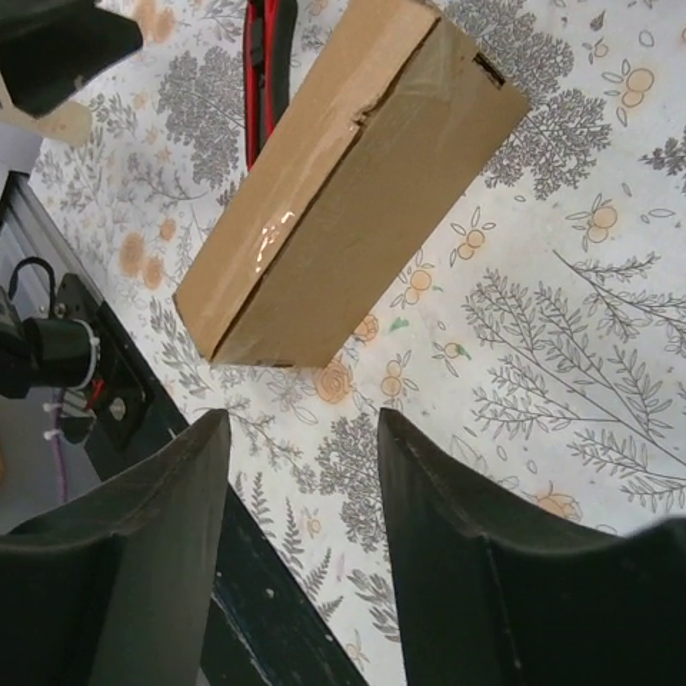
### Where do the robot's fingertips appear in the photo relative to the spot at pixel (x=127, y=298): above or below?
below

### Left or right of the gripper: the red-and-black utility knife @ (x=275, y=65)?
left

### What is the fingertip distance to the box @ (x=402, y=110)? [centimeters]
14.3 centimetres

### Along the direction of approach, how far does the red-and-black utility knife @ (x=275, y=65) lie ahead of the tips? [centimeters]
30.5 centimetres

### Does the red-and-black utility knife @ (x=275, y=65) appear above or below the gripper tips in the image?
above

